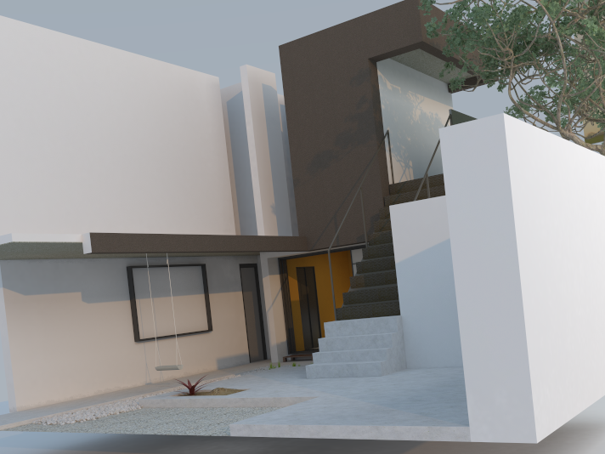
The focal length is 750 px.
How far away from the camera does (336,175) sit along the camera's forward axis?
1343 centimetres

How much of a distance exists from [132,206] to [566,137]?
6.93m

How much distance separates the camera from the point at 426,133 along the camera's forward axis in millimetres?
14846

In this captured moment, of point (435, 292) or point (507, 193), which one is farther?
point (435, 292)

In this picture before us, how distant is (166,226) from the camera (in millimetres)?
13546

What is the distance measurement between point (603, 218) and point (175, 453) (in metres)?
5.87

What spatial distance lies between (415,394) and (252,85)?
893cm

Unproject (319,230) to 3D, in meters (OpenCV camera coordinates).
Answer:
(0.29, 0.07, 13.60)

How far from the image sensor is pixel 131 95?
1331 cm

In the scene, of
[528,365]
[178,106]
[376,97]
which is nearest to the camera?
[528,365]

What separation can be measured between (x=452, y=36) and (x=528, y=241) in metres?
6.17

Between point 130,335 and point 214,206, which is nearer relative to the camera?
point 130,335

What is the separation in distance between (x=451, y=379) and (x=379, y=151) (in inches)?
214

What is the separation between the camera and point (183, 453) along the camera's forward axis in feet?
31.3

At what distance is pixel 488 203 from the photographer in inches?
220

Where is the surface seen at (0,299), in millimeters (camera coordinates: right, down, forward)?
(-4340, 1024, 10490)

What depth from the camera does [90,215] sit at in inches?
475

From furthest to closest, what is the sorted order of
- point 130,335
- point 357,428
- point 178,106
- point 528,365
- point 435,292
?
1. point 178,106
2. point 130,335
3. point 435,292
4. point 357,428
5. point 528,365

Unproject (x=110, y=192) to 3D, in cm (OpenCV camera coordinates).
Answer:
(-320, -58, 1253)

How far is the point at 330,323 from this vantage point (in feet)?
35.3

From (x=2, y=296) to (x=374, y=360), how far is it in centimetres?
535

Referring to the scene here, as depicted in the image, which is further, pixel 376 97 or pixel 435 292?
pixel 376 97

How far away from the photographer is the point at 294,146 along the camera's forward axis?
1393cm
